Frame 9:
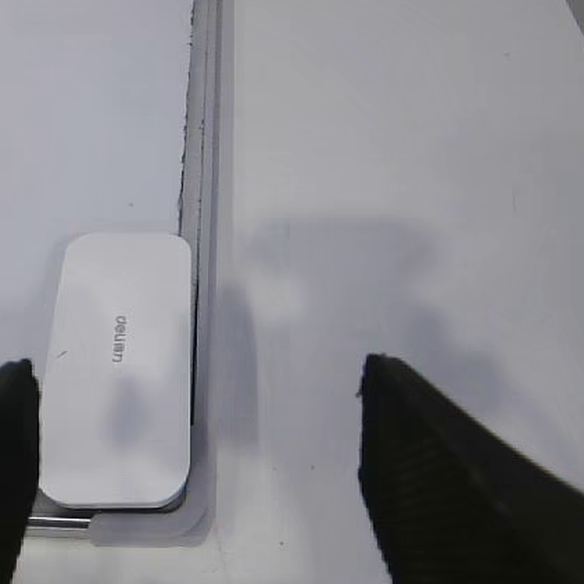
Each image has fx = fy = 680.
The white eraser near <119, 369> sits 17.0 centimeters from the gripper's fingertips.
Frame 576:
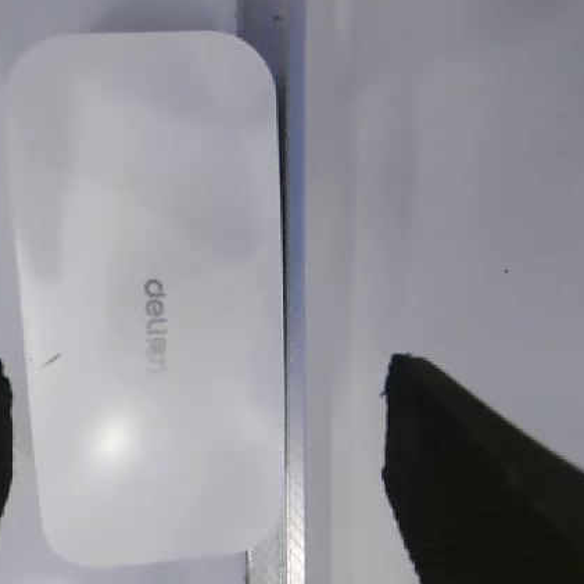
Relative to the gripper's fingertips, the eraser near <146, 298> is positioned 1.1 centimeters to the left, 0.1 centimeters up and 3.8 centimeters forward.
